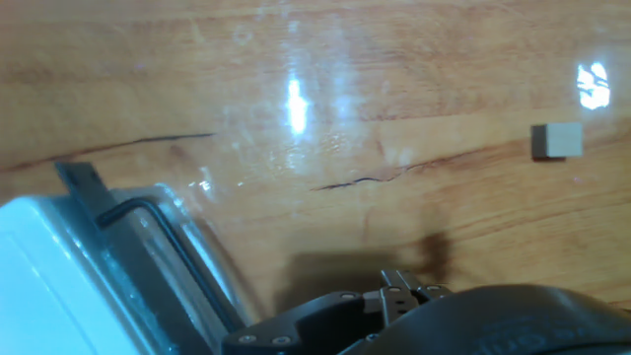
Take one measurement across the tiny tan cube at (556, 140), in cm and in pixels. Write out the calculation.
Physical span: about 2.9 cm
Opposite edges: (556, 123), (557, 156)
Apparent span = sqrt((557 - 556)^2 + (156 - 123)^2) = 33 px
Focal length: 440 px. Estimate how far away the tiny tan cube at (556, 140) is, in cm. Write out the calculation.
Distance = focal length * physical span / apparent span = 440 * 2.9 / 33 = 38.7 cm
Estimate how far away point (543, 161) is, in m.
0.415
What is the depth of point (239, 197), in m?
0.405
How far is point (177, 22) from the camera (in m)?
0.400
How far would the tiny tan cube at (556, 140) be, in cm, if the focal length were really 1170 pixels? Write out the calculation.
Distance = focal length * physical span / apparent span = 1170 * 2.9 / 33 = 102.8 cm
